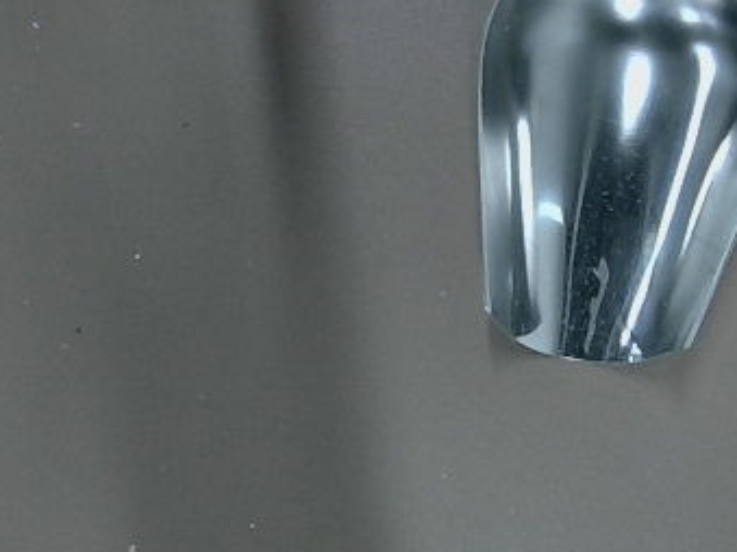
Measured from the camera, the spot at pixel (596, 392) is 35.0 cm away.
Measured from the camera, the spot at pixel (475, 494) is 35.4 cm away.
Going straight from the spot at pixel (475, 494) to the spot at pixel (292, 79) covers 16.1 cm.
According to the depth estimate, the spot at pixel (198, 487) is 36.3 cm from the camera.
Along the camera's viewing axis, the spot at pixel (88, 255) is 36.8 cm out.
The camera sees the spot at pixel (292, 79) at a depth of 36.2 cm.
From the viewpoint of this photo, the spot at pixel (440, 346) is 35.6 cm away.
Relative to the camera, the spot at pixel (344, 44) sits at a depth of 36.0 cm.
